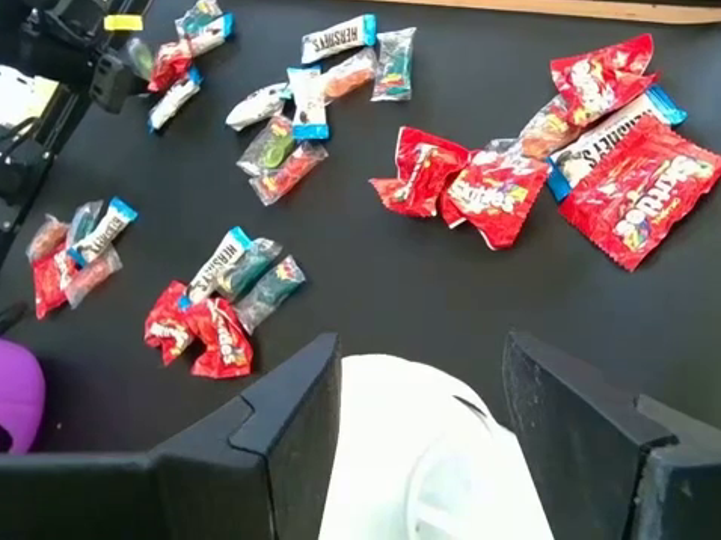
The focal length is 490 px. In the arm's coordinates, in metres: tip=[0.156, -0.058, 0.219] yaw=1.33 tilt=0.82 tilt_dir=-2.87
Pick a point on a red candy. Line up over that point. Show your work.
Red candy: at (637, 193)
Spot straight below the gripper: (572, 406)
Error right in the picture: about 0.056 m
Error up in the picture: about 0.126 m
Picture right, in the arm's axes = (cos(yaw), sin(yaw)) = (cos(1.33), sin(1.33)) = (0.238, 0.971)
Picture up, in the arm's axes = (-sin(yaw), cos(yaw)) = (-0.971, 0.238)
Move = error right * picture right + error up * picture up = 0.056 * (0.238, 0.971) + 0.126 * (-0.971, 0.238) = (-0.109, 0.084) m
New position = tip + move = (0.156, -0.058) + (-0.109, 0.084) = (0.047, 0.026) m
Length of the move = sqrt((-0.109)^2 + 0.084^2) = 0.138 m
Lined up already (within 0.02 m)? 0.138 >= 0.02, so no
